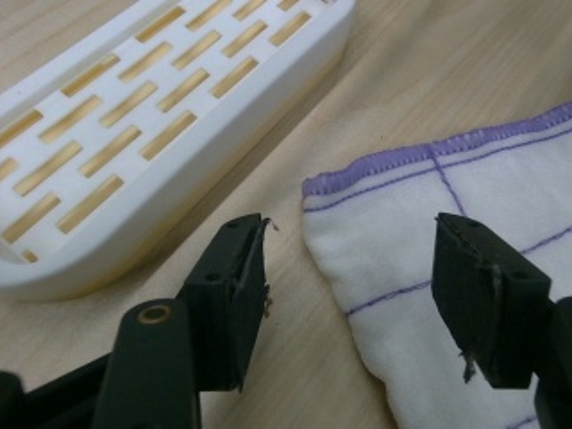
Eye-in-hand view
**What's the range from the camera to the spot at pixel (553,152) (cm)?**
14.3 centimeters

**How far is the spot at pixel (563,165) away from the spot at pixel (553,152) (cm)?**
0.6 centimeters

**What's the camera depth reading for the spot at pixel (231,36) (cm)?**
14.3 centimeters

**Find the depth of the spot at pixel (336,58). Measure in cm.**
15.1 centimeters

